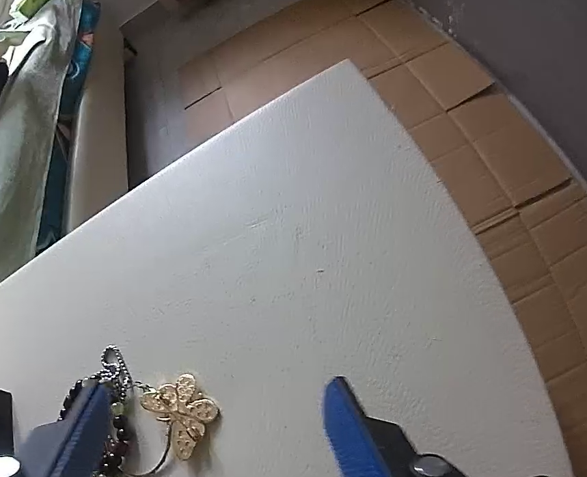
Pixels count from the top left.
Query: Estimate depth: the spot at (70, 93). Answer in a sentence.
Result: From the lens, the spot at (70, 93) is about 32.5 in away.
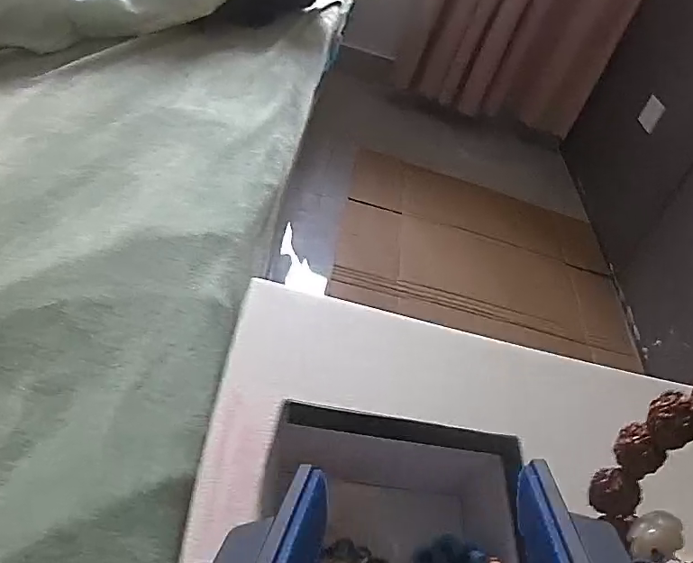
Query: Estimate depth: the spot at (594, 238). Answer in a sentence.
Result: From the lens, the spot at (594, 238) is about 56.0 in away.
